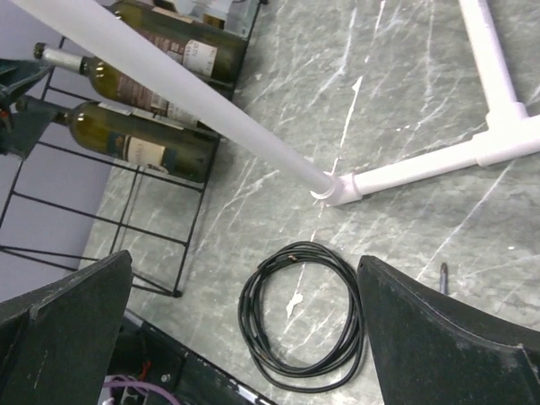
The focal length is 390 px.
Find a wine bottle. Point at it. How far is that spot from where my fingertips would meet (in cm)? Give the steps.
Where the fingertips would meet: at (242, 262), depth ≈ 14.9 cm
Wine bottle: at (170, 148), depth ≈ 56.4 cm
Ahead = object depth - fingertip depth = 56.4 - 14.9 = 41.5 cm
Right of the fingertips ≈ -12.1 cm
Down from the fingertips ≈ -11.3 cm
Distance = sqrt(ahead^2 + right^2 + down^2) = sqrt(41.5^2 + (-12.1)^2 + (-11.3)^2) = 44.7 cm
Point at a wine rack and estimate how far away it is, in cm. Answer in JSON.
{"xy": [28, 253], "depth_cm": 74.3}
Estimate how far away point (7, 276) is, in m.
0.723
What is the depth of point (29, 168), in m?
0.712
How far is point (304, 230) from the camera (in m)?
0.507
